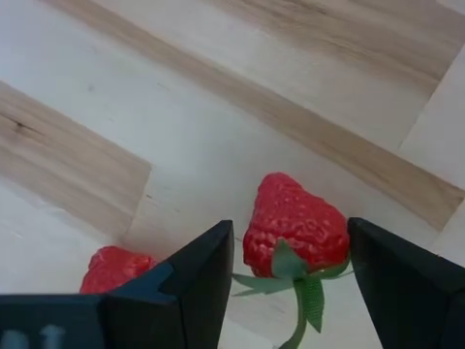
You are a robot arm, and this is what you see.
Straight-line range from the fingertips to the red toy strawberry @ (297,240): 2.2 cm.
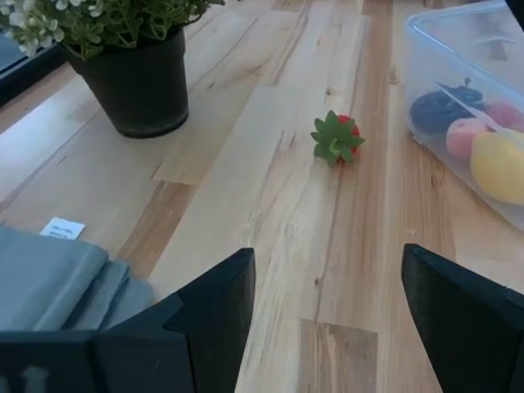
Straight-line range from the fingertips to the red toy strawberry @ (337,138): 16.3 cm.
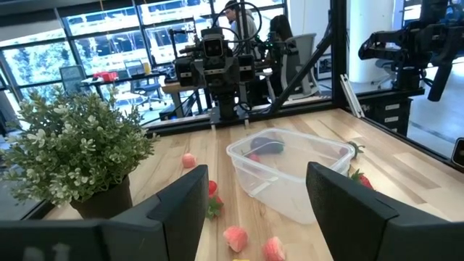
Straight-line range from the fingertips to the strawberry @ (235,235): 21.6 cm.
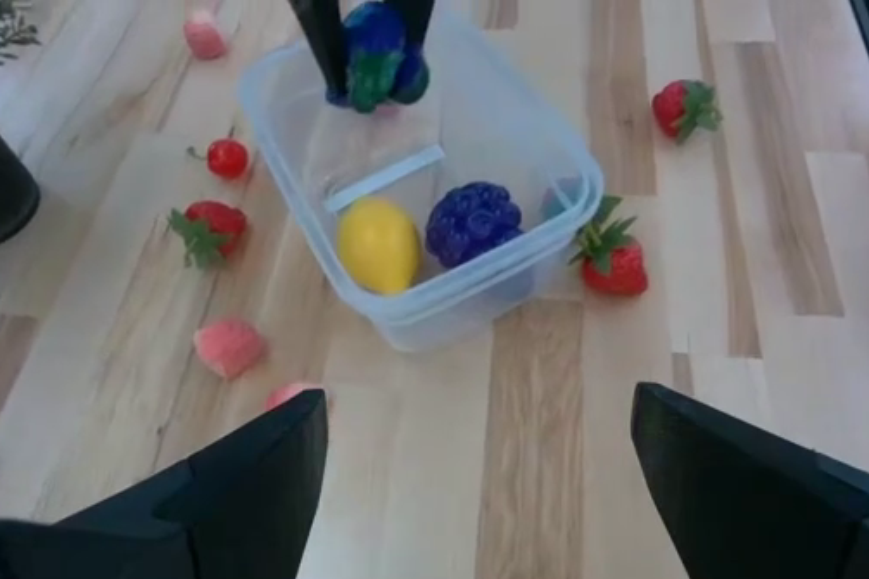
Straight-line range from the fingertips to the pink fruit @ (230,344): 20.9 cm.
